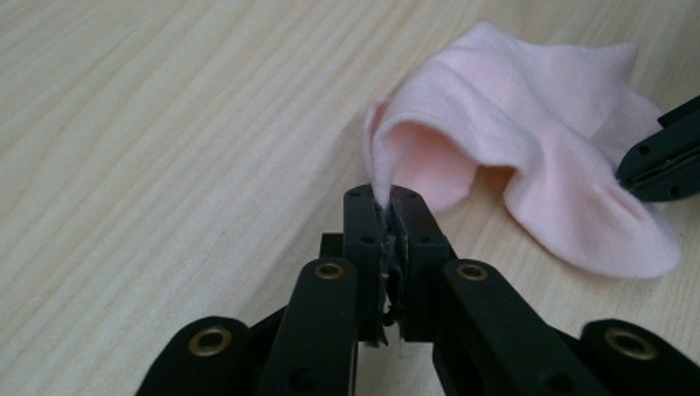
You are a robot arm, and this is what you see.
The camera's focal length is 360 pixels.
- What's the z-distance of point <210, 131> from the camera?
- Approx. 0.128 m.
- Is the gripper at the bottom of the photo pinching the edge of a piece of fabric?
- Yes, its jaws are pinching the edge of the fabric.
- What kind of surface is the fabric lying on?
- It is lying on a pale surface with a wood-grain look.
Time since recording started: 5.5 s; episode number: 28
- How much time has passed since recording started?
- 5.5 seconds
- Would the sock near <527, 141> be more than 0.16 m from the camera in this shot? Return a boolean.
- False
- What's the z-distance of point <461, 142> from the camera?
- Approx. 0.098 m.
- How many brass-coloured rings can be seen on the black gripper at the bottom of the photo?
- There are four brass-coloured rings on the gripper.
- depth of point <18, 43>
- Approx. 0.137 m.
